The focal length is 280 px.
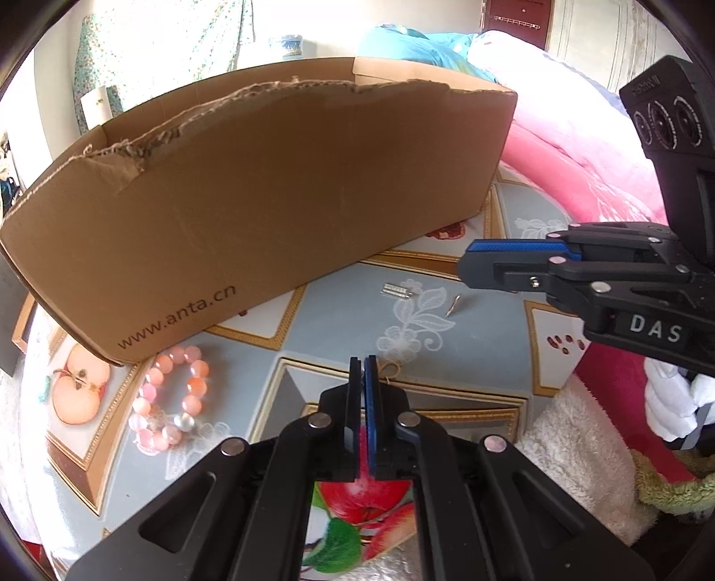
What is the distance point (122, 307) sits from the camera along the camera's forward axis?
3.65 inches

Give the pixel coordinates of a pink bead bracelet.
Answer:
(167, 400)

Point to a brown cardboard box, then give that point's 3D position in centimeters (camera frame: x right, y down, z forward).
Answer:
[267,192], at (-3.7, -4.4, 10.2)

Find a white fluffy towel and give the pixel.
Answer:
[576,438]

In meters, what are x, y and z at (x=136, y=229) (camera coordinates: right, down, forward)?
(-0.083, -0.027, 0.076)

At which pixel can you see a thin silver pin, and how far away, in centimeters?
[452,306], 15.6 centimeters

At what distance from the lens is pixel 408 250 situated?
184 mm

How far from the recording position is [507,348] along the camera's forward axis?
14.0 cm

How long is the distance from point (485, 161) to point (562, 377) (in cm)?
15.3

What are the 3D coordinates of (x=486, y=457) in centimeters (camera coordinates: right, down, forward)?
(3.5, 4.2, 5.9)

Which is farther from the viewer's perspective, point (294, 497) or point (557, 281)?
point (557, 281)

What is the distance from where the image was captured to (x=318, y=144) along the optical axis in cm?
9.7

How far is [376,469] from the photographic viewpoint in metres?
0.066

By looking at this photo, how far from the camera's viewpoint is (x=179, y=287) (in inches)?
4.25

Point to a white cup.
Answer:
(97, 107)

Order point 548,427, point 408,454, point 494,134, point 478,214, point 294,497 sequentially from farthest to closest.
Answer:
point 478,214 → point 494,134 → point 548,427 → point 408,454 → point 294,497

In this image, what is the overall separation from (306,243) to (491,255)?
3.53 inches

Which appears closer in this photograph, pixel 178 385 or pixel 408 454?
pixel 408 454

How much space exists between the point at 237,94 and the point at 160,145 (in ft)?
0.099

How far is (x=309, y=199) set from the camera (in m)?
0.117

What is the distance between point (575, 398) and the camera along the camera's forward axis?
12.1cm

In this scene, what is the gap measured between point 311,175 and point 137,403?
5.70 inches
